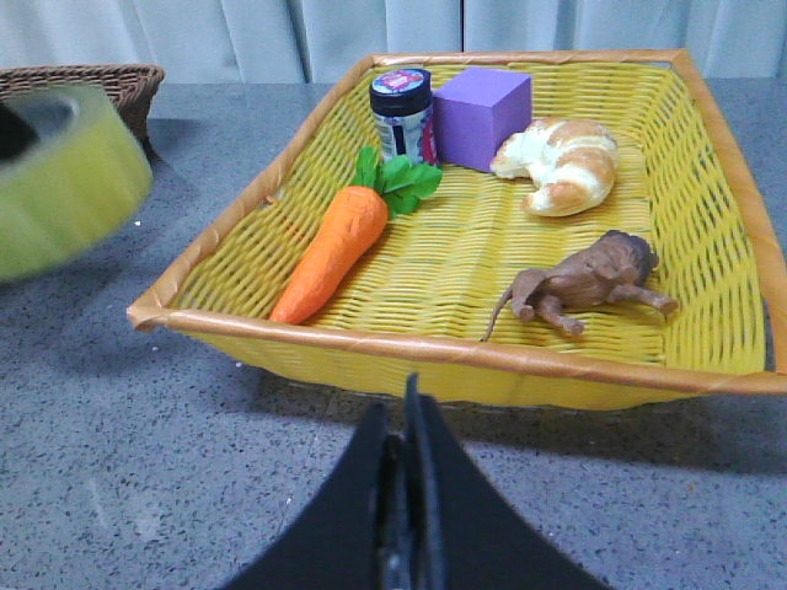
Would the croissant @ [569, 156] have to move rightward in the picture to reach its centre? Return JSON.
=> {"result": "no"}
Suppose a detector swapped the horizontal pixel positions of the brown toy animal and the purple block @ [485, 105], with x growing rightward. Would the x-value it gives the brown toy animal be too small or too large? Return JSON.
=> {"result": "too small"}
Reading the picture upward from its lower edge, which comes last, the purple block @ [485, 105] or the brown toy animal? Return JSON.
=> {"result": "the purple block"}
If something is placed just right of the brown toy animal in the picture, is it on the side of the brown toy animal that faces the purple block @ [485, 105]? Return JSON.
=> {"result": "no"}
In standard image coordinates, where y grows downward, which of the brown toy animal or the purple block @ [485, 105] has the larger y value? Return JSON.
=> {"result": "the brown toy animal"}
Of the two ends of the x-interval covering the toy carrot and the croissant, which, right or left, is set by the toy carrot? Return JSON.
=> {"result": "left"}
